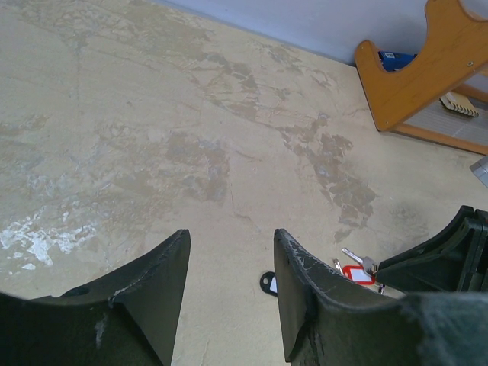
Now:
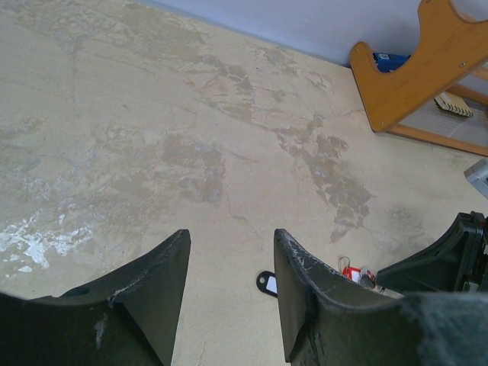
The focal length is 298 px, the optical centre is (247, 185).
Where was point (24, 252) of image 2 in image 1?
[28, 250]
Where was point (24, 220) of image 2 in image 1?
[27, 218]
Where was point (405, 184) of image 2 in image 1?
[409, 184]
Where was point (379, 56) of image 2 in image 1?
[384, 55]
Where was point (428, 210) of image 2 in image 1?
[432, 210]
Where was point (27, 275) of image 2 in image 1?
[31, 273]
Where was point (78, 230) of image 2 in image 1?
[81, 228]
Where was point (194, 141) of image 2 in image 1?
[198, 139]
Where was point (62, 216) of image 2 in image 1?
[65, 213]
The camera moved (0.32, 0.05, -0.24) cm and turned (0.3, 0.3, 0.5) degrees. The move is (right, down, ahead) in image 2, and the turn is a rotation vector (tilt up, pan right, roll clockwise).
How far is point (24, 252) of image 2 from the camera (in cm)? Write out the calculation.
Match in image 1: (28, 250)
Lens distortion: small
With the camera's turn undone = (28, 250) rotated by (-0.3, -0.3, -0.5) degrees = (26, 254)
Shift in x = 26 − 24 = 2 px, too small to triangulate
Depth ≈ 23.6 cm
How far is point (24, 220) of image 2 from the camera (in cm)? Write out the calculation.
Match in image 1: (27, 218)
Lens distortion: small
With the camera's turn undone = (27, 218) rotated by (-0.3, -0.3, -0.5) degrees = (25, 222)
Shift in y = 222 − 220 = 2 px, too small to triangulate
Depth ≈ 24.5 cm
